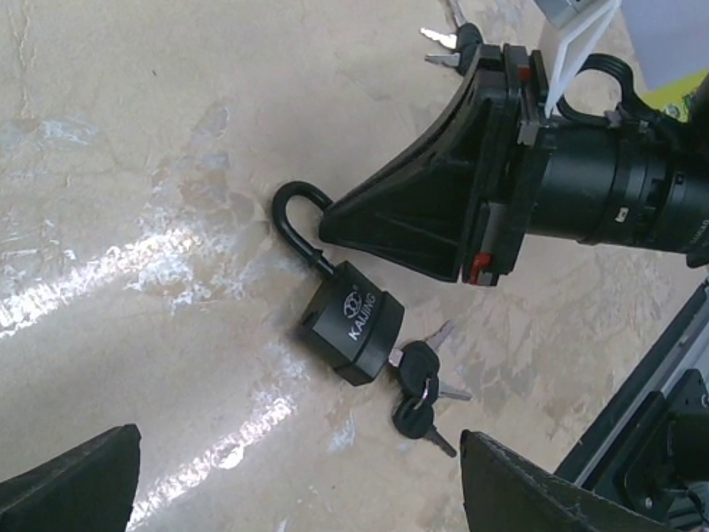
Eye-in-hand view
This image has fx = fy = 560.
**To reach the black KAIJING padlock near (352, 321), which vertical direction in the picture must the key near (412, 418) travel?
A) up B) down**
A)

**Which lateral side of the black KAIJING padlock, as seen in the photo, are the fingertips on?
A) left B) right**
A)

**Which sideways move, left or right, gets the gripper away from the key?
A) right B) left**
B)

